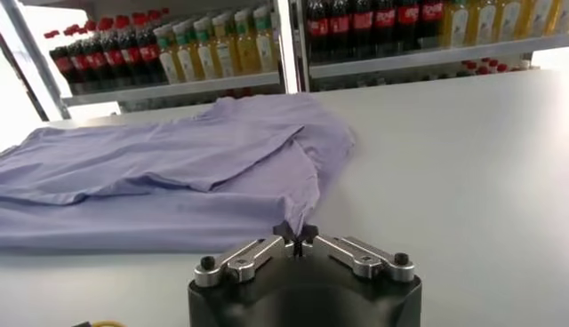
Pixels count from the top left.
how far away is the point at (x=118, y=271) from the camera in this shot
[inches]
Close to 9.0 in.

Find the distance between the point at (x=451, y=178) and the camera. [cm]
Approximately 26.9 cm.

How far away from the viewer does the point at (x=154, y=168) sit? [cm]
Somewhere near 35.1 cm.

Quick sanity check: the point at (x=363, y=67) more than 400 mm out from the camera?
Yes.

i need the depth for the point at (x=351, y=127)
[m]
Estimated at 0.388 m.

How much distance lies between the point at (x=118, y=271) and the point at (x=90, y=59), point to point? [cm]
115.8 cm or so.

